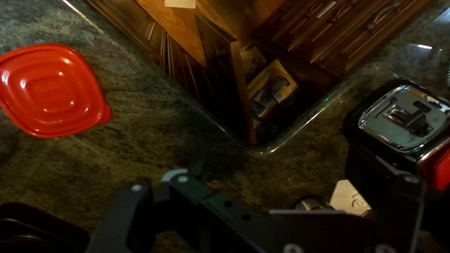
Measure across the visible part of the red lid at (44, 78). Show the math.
Real size ≈ 16.0 cm
Opposite edges: (33, 45), (65, 136)
Apparent size = sqrt((65 - 33)^2 + (136 - 45)^2) = 96 px
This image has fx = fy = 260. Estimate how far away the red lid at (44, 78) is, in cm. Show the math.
Depth = focal length * real size / apparent size = 260 * 16.0 / 96 = 43.3 cm
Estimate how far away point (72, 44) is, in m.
0.42
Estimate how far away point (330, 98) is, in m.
0.58
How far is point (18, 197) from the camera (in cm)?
53.0
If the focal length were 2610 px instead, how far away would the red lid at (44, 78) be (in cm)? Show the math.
Depth = focal length * real size / apparent size = 2610 * 16.0 / 96 = 435.0 cm
